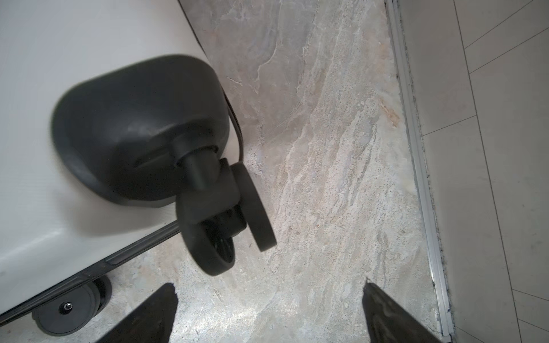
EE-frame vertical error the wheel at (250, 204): Up: 33 millimetres.
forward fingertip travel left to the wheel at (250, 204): 24 millimetres.
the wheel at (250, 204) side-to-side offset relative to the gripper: Left: 6 millimetres.
